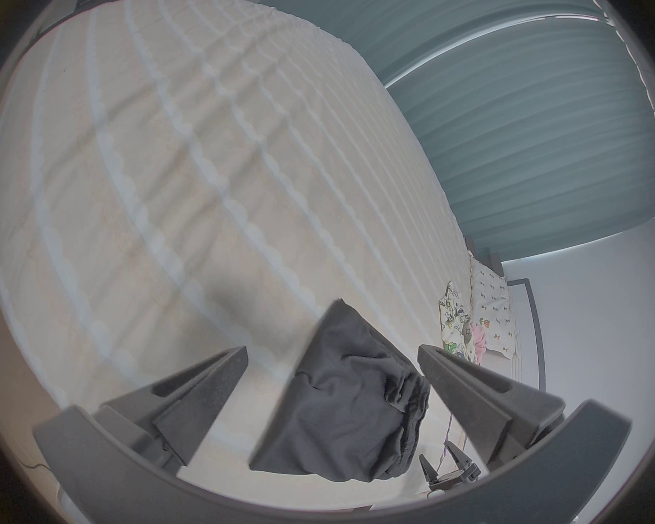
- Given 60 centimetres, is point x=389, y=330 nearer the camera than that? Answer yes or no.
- Yes.
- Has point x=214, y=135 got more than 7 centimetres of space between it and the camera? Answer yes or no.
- Yes.
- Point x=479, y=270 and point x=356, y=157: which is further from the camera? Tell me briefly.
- Point x=479, y=270.
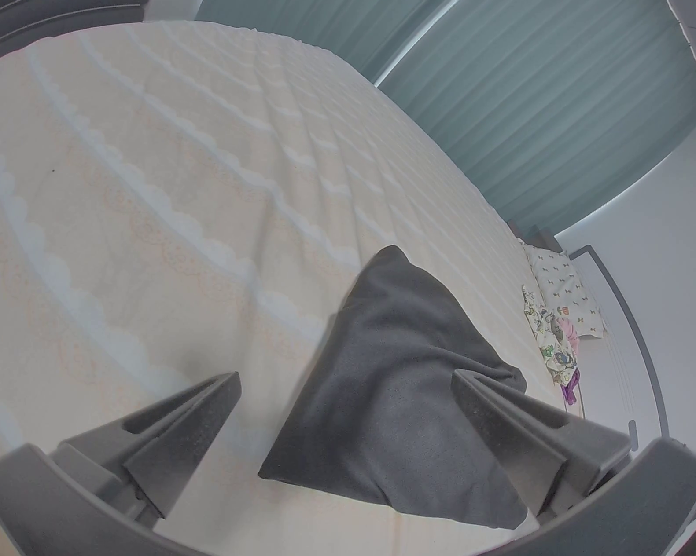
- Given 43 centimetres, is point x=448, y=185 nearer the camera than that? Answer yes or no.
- No.
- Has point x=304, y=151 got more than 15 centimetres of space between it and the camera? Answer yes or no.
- Yes.
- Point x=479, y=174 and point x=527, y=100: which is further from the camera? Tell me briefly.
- Point x=479, y=174.
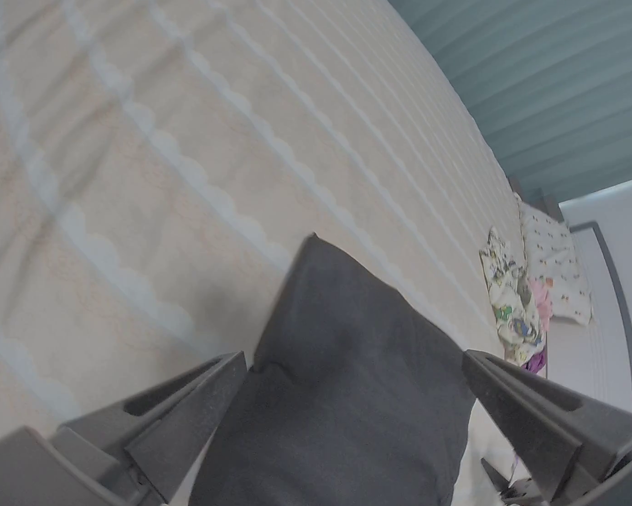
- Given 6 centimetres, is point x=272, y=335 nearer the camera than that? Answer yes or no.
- No.
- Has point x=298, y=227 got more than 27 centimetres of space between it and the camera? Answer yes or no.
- No.
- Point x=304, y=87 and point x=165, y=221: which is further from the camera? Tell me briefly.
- Point x=304, y=87.
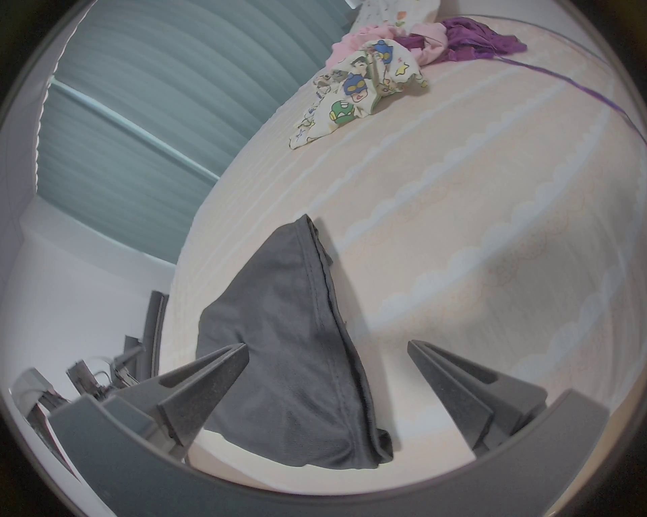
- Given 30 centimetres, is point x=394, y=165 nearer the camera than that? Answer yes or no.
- Yes.
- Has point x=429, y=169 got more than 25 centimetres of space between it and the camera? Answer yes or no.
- No.
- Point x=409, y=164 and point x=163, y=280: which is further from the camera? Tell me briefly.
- Point x=163, y=280.
